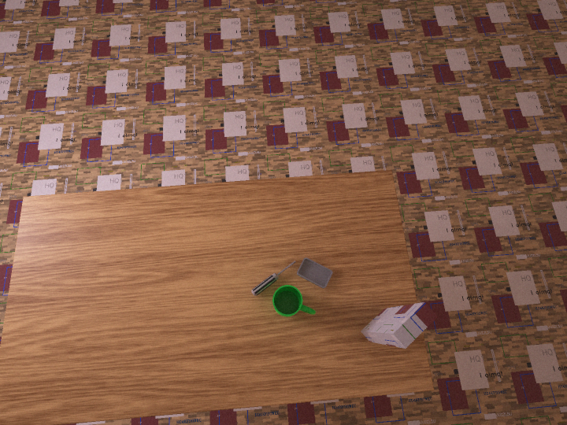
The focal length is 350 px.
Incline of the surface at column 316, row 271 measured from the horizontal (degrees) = 1
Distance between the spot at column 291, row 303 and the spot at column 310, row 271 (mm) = 92
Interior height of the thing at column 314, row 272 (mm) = 8
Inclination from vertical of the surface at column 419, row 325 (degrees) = 90
